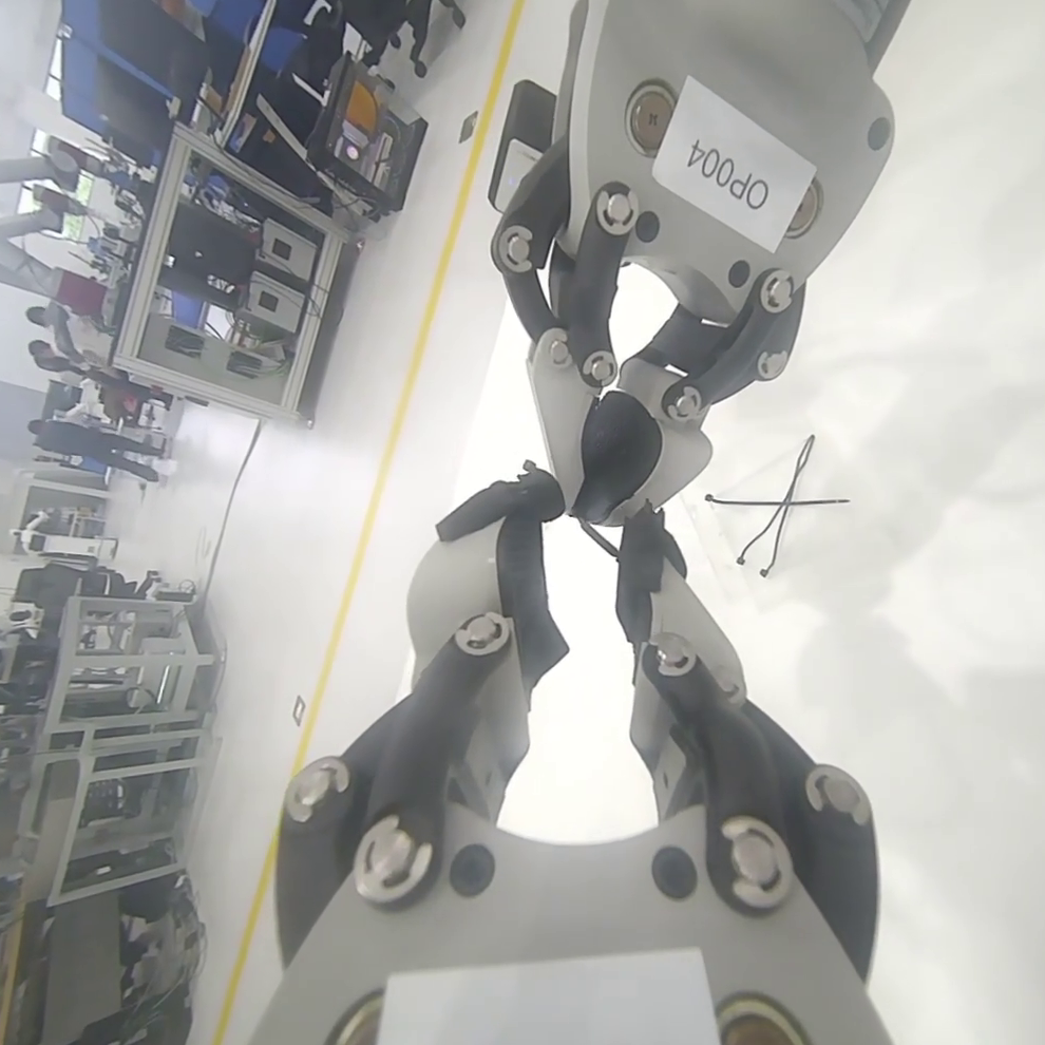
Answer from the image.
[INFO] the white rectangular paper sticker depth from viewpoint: 4 in
